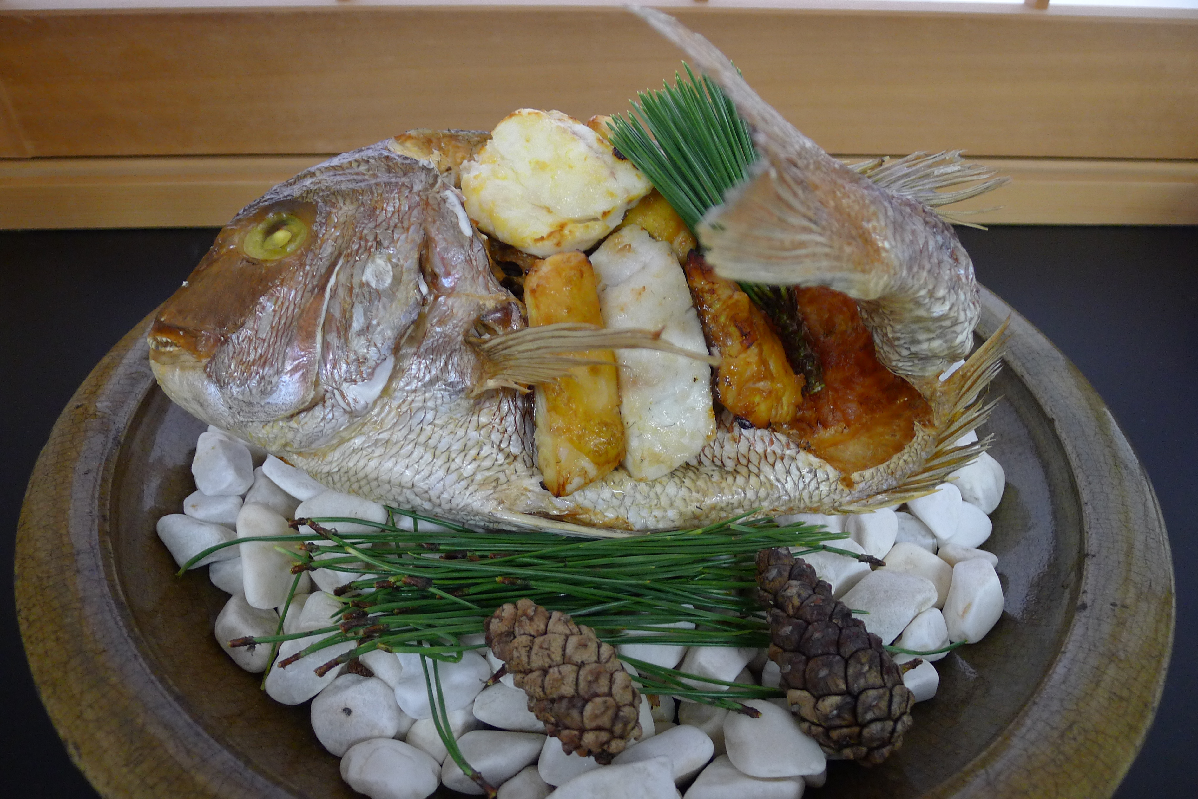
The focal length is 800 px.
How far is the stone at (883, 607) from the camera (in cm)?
22.4
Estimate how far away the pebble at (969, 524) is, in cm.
29.4
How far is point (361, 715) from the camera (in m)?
0.206
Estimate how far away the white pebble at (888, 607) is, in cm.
22.4
